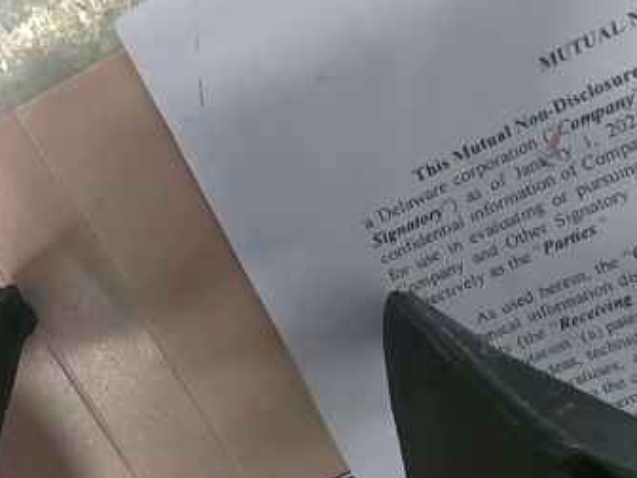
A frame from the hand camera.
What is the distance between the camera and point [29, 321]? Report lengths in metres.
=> 0.145 meters
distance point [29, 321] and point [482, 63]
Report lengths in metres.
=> 0.101 meters
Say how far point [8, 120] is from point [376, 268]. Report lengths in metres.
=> 0.076 meters
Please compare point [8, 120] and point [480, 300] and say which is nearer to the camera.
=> Point [8, 120]
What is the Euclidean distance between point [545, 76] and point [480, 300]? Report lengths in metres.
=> 0.045 meters
